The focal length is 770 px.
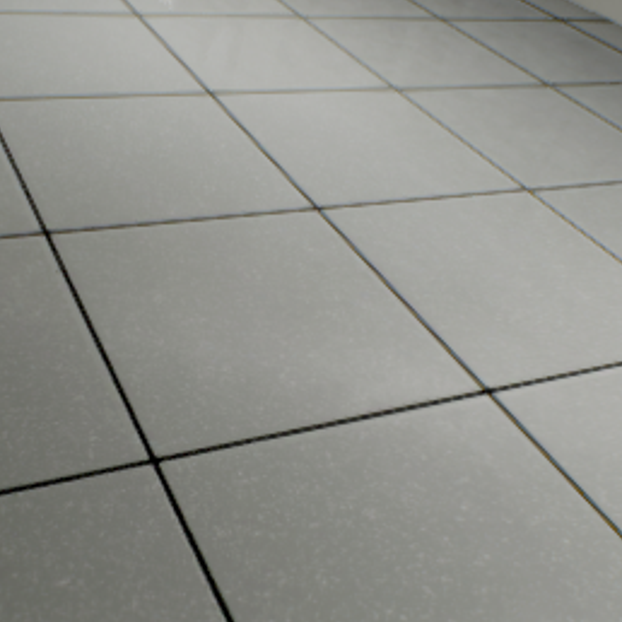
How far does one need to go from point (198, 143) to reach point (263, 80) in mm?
413

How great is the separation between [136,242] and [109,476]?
50cm

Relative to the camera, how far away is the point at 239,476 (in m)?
0.89

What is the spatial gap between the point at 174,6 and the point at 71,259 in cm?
131

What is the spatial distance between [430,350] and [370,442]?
24cm

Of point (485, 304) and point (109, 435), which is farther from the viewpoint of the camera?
point (485, 304)

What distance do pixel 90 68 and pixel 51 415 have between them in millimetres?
1111

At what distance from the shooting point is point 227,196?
142 centimetres

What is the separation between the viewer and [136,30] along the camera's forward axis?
2.01 m

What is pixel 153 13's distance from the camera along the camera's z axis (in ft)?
7.03

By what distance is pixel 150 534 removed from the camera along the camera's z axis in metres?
0.79

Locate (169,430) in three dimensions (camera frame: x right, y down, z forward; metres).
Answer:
(-0.18, 0.15, 0.92)

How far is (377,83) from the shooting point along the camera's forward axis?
6.72 ft

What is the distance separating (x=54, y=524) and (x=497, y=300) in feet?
2.75

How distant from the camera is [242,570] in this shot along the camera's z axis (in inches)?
30.8

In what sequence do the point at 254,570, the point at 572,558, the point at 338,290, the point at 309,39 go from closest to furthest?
the point at 254,570
the point at 572,558
the point at 338,290
the point at 309,39

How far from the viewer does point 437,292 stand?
1.31m

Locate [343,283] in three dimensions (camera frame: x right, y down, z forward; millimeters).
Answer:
(42, -37, 1274)

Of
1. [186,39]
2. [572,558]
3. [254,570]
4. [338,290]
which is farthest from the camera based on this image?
[186,39]

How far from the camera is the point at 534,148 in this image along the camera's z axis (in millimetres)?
1909

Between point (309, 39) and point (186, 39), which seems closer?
point (186, 39)

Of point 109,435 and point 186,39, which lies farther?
point 186,39

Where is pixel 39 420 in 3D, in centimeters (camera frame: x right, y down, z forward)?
(-33, 13, 88)
